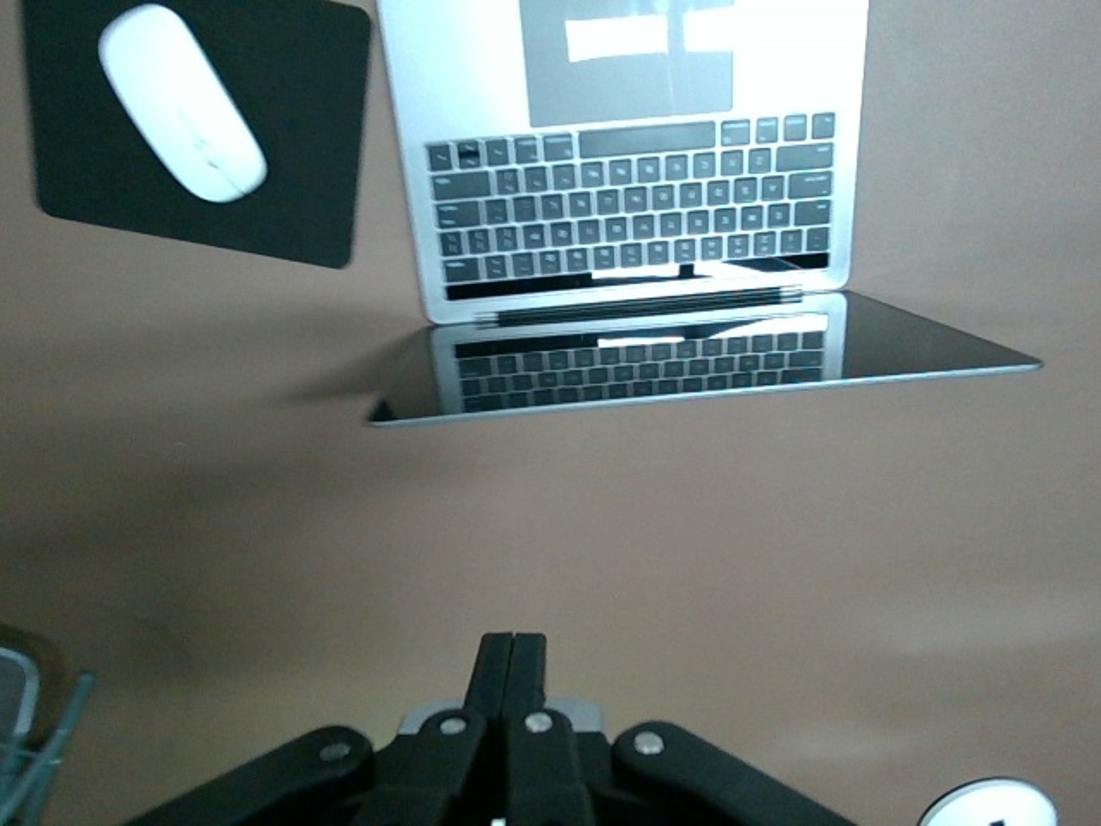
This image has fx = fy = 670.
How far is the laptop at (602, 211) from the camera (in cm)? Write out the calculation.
Physical span ≈ 30.4 cm
Edge pixels: (410, 211), (854, 211)
Apparent span = 854 − 410 = 444 px
Distance from the camera = focal length × physical span / apparent span = 670 × 30.4 / 444 = 45.9 cm
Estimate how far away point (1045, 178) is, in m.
0.461
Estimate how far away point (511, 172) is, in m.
0.439
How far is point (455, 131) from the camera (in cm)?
42.9
